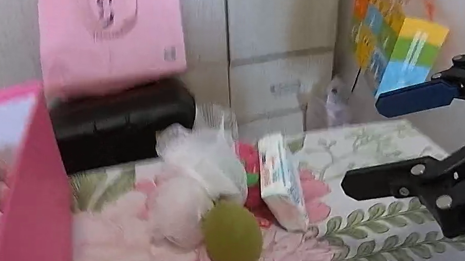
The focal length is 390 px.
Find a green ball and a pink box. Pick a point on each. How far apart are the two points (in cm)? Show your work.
Green ball: pixel (231, 229), depth ≈ 25.1 cm
Pink box: pixel (14, 111), depth ≈ 26.3 cm
Difference across the image ≈ 20.3 cm
Depth difference = 26.3 − 25.1 = 1.2 cm
Straight-line distance = √(difference across the image² + depth difference²) = √(20.3² + 1.2²) = 20.3 cm
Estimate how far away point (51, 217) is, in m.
0.232
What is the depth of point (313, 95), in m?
1.185
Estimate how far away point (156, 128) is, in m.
0.783
